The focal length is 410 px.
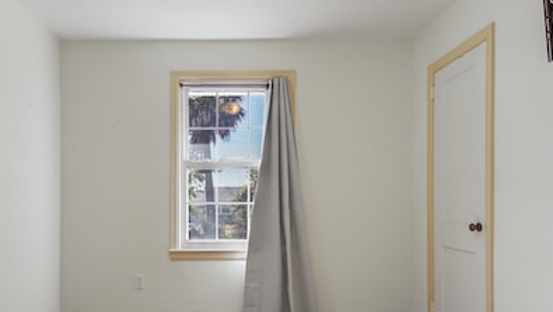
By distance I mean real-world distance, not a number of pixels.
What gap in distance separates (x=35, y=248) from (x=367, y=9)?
3.00 meters

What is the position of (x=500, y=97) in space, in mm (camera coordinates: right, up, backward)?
(1260, 321, -2518)

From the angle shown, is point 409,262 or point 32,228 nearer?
point 32,228

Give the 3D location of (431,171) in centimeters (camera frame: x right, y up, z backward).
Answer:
(118, -13, -330)

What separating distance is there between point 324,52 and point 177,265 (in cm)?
223

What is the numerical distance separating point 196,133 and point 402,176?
1.83m

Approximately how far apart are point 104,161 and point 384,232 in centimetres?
248

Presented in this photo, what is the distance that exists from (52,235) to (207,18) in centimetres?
213

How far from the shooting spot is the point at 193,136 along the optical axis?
3.59 metres

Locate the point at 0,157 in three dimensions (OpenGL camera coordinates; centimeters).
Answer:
(-175, -1, -239)

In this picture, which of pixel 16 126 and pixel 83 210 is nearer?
pixel 16 126

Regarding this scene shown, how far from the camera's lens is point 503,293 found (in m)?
2.37

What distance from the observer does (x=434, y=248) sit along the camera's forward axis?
10.5 feet

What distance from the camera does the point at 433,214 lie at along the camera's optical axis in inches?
128

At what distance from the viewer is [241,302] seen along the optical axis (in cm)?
334

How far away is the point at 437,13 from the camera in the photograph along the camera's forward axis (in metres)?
3.29

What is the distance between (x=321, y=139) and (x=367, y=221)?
2.66 ft

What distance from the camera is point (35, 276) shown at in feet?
9.09

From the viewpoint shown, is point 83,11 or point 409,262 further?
point 409,262

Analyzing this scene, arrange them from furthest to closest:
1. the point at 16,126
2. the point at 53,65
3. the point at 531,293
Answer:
the point at 53,65 → the point at 16,126 → the point at 531,293

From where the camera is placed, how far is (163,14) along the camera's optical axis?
3.03 meters

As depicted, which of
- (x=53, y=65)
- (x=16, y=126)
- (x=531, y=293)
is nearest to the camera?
(x=531, y=293)

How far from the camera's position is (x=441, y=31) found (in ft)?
10.7
